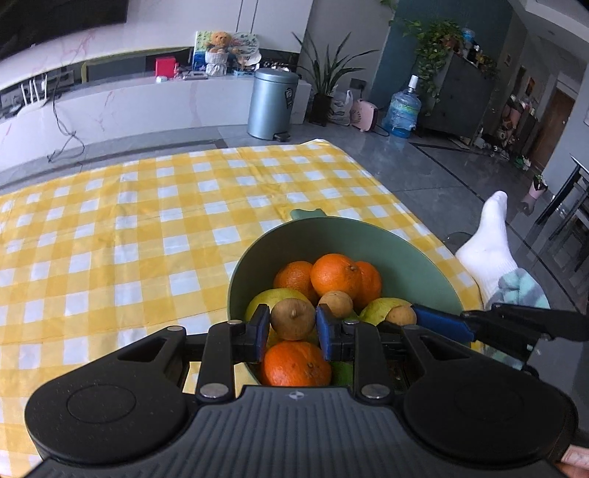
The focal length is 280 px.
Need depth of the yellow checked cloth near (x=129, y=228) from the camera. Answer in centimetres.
The camera is 29.5 centimetres from the yellow checked cloth near (x=129, y=228).
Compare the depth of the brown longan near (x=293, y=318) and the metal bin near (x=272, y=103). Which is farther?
The metal bin, I'd say.
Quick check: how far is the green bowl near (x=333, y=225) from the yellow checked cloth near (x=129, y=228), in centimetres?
Approximately 24.4 centimetres.
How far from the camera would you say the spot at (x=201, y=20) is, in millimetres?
Somewhere near 1157 millimetres.
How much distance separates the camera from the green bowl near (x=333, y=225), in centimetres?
Around 25.5 centimetres.
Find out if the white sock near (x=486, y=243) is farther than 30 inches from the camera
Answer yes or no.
no
